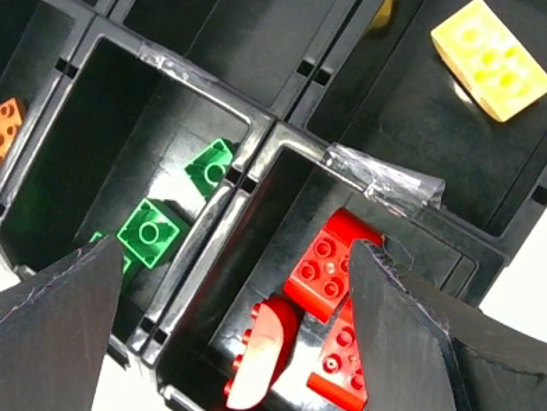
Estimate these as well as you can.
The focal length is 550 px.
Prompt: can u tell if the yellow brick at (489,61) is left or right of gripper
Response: right

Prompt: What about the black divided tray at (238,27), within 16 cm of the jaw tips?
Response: no

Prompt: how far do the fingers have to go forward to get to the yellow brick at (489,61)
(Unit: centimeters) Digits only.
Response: 15.8

